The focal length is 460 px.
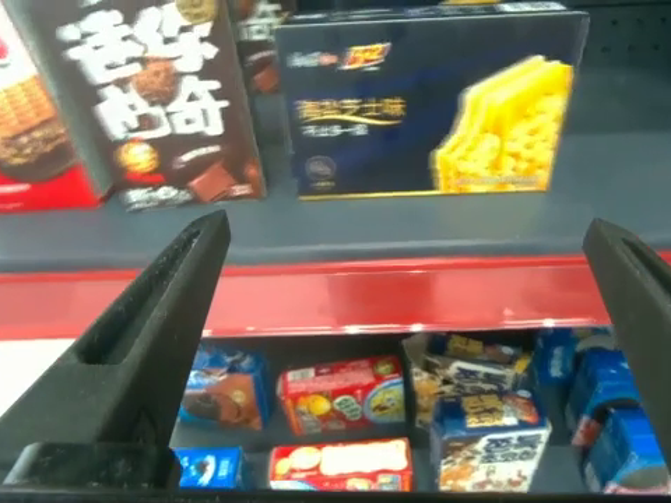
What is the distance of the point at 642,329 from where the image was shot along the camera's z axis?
93 millimetres

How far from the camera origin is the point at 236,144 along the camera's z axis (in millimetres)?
279

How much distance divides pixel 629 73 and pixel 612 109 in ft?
0.341

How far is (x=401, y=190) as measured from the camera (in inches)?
11.52

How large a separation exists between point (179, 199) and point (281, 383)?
0.320 metres

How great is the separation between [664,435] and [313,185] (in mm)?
235

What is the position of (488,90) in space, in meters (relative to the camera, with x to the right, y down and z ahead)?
(0.085, -0.090, 0.251)

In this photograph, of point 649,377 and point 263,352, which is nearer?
point 649,377

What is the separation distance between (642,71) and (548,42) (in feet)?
0.993

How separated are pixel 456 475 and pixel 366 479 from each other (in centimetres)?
9.2

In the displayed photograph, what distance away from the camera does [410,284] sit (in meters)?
0.252

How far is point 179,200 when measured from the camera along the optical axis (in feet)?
0.987

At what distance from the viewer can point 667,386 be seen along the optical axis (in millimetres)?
85

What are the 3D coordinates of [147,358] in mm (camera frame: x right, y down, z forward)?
(-33, 19, 83)

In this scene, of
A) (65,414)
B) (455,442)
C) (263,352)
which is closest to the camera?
(65,414)

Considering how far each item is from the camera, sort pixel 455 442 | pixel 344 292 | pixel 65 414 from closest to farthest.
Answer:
pixel 65 414 < pixel 344 292 < pixel 455 442

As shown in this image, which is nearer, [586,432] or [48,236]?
[48,236]

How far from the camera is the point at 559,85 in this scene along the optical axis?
0.814ft

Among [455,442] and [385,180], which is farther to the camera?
[455,442]

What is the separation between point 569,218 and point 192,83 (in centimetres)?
22.8

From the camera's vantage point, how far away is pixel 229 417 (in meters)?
0.591

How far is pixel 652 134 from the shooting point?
13.58 inches

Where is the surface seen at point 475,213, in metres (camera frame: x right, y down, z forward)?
(0.086, -0.024, 0.276)
